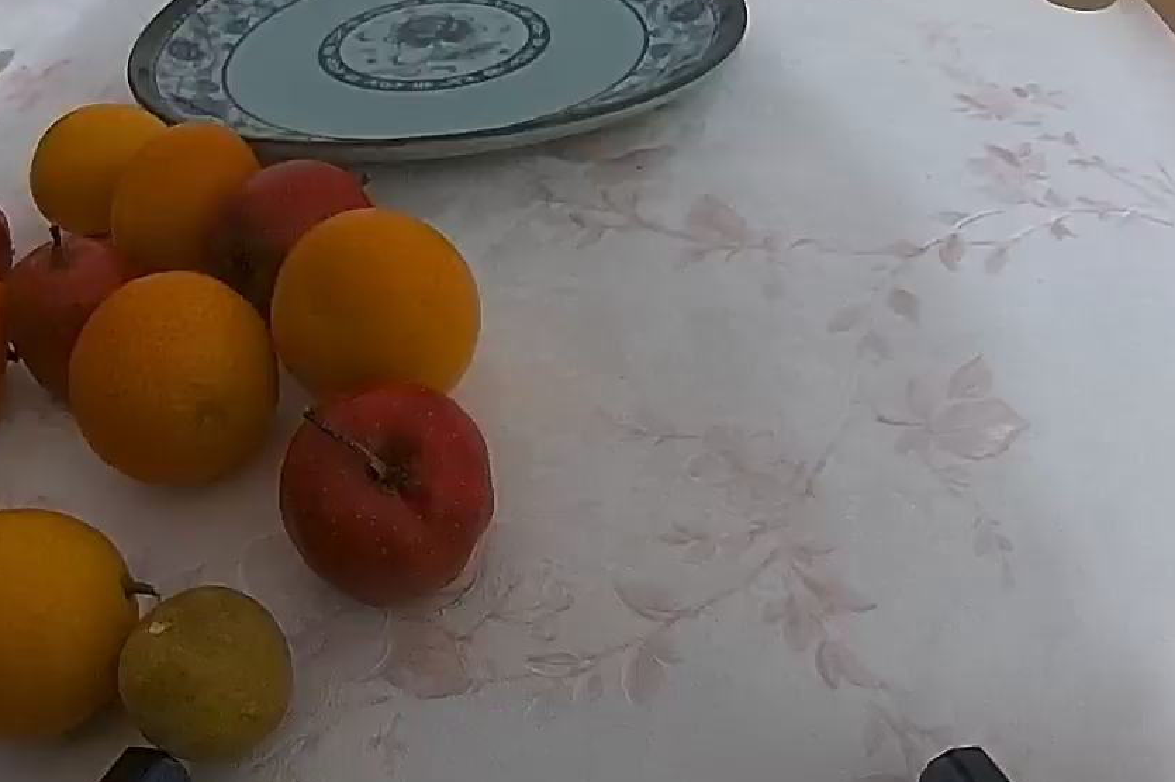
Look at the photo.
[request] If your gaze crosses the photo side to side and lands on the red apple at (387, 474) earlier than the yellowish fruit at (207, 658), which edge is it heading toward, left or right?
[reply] left
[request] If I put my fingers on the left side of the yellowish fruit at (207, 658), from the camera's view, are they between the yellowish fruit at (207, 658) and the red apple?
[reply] no
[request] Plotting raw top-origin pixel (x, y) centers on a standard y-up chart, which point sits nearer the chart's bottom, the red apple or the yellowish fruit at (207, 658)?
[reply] the red apple
